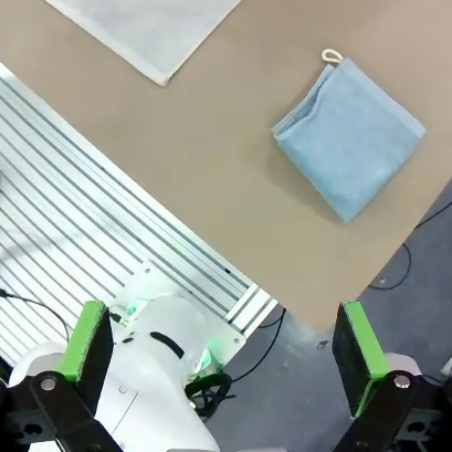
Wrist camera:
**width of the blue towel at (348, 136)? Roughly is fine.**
7 inches

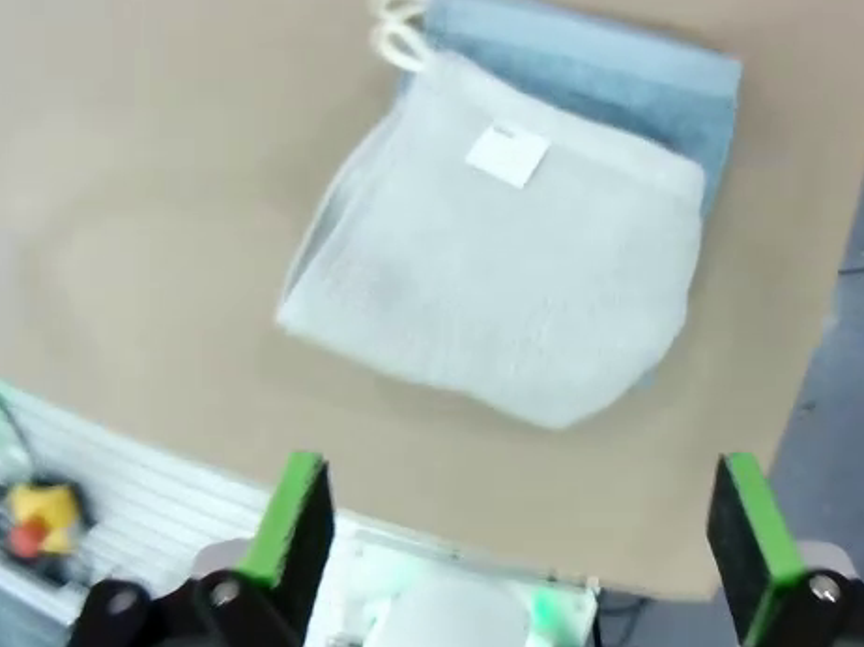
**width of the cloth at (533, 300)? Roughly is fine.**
7 inches

